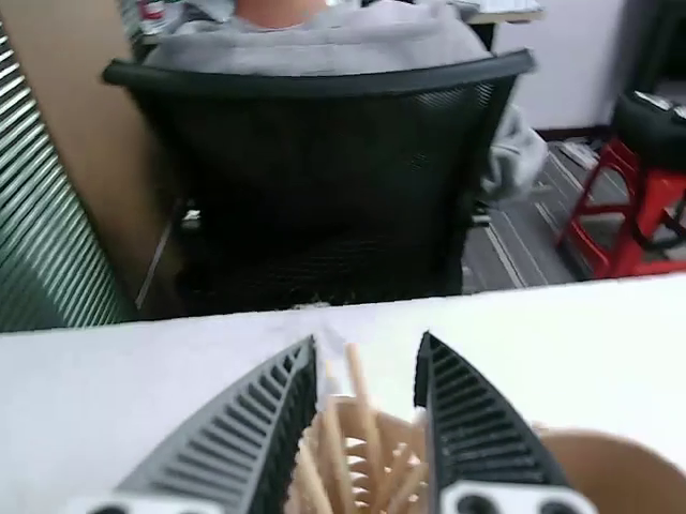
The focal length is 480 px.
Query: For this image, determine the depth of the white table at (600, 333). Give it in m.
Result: The depth of the white table at (600, 333) is 0.409 m.
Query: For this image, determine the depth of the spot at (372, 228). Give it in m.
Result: The depth of the spot at (372, 228) is 0.711 m.
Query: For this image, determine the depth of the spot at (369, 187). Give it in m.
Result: The depth of the spot at (369, 187) is 0.653 m.
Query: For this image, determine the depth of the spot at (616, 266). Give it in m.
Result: The depth of the spot at (616, 266) is 1.435 m.
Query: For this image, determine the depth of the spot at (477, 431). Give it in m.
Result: The depth of the spot at (477, 431) is 0.093 m.
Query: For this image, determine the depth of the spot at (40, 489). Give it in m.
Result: The depth of the spot at (40, 489) is 0.363 m.
